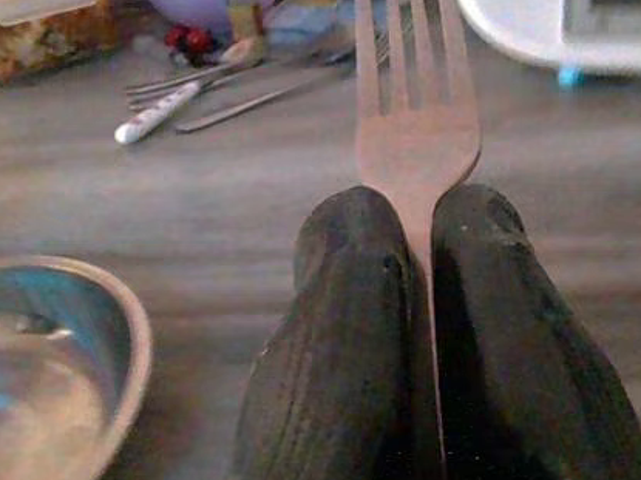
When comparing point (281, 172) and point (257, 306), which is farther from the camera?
point (281, 172)

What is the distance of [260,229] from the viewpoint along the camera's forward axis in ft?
0.917

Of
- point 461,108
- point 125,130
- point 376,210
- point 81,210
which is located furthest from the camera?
point 125,130

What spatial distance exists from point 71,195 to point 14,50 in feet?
0.758

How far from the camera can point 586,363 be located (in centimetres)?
6.2

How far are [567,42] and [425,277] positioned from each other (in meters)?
0.302

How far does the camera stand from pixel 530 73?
1.265 ft

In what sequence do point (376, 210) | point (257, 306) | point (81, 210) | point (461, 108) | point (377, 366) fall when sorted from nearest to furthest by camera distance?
point (377, 366) < point (376, 210) < point (461, 108) < point (257, 306) < point (81, 210)

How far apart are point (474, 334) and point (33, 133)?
0.412 m

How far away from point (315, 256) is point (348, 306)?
0.046ft

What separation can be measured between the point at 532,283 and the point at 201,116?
1.165 ft

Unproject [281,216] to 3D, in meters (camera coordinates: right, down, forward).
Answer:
(-0.017, -0.011, 0.286)

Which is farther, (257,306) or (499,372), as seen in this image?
(257,306)

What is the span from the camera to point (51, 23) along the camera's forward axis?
487mm

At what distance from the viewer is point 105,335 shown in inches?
8.42

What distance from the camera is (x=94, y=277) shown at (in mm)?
221

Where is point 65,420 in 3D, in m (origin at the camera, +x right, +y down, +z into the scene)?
(-0.077, 0.054, 0.197)

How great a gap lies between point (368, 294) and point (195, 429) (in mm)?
137

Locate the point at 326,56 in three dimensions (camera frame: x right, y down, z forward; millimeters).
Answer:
(5, -138, 456)

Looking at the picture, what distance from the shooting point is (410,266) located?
3.68 inches

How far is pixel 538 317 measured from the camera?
64 millimetres

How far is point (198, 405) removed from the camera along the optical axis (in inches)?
7.69

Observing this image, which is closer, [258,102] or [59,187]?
[59,187]
